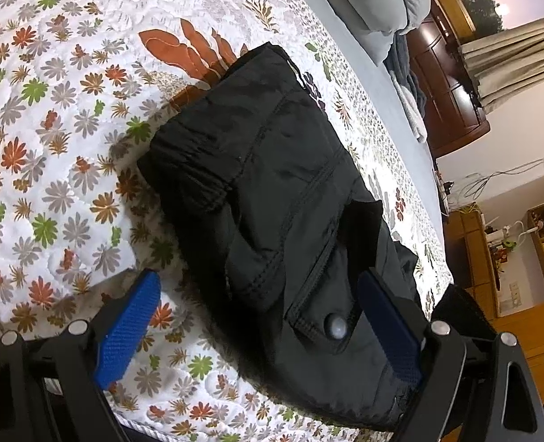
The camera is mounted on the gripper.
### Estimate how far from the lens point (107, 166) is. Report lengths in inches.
4.2

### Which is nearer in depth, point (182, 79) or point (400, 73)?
point (182, 79)

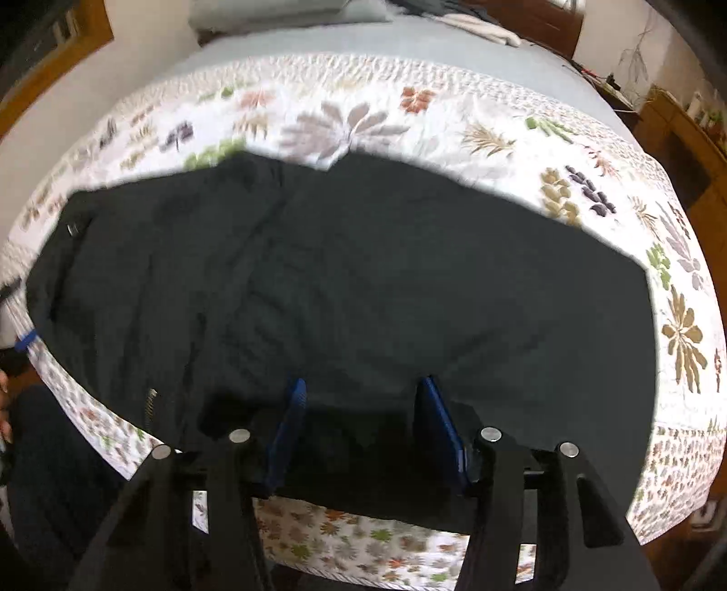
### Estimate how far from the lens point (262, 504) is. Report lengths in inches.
5.8

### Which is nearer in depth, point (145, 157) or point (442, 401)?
point (442, 401)

